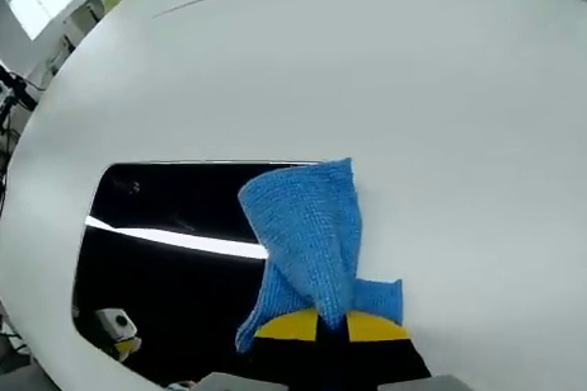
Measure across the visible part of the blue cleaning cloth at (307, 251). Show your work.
True size ≈ 6.4 cm
Edge pixels: (292, 168), (319, 316)
Size in the image = √((319 - 292)² + (316 - 168)²) = 150 px
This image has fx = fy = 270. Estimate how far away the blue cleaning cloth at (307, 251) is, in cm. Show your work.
Depth = focal length × true size / size in the image = 270 × 6.4 / 150 = 11.5 cm
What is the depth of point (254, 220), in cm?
12.3
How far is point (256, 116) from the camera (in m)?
0.190
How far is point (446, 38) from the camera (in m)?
0.206
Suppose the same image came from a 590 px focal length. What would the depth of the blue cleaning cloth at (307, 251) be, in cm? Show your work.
Depth = focal length × true size / size in the image = 590 × 6.4 / 150 = 25.2 cm
